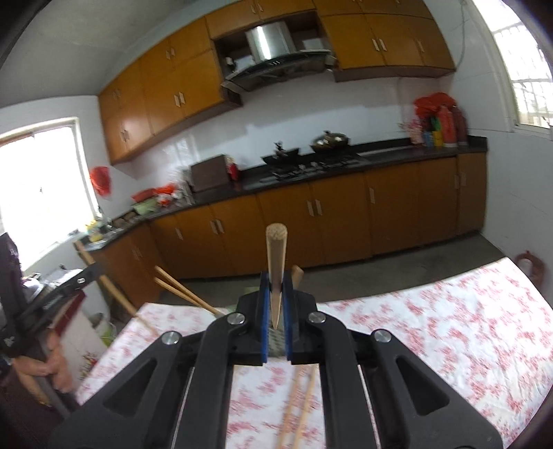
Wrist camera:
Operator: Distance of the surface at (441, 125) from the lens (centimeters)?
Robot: roughly 121.5 cm
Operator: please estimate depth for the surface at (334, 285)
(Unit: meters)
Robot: roughly 1.446 m
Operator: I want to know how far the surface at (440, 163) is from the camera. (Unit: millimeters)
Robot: roughly 1124 mm
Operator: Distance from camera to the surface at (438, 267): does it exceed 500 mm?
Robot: yes
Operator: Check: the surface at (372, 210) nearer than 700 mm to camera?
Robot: no
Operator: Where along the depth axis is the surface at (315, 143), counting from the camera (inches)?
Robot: roughly 58.9 in
